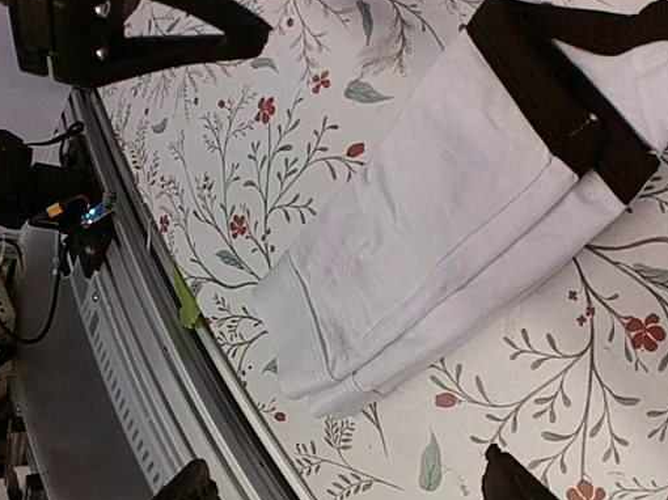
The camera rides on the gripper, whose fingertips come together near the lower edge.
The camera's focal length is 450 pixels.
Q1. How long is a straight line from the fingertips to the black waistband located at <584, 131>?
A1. 133 millimetres

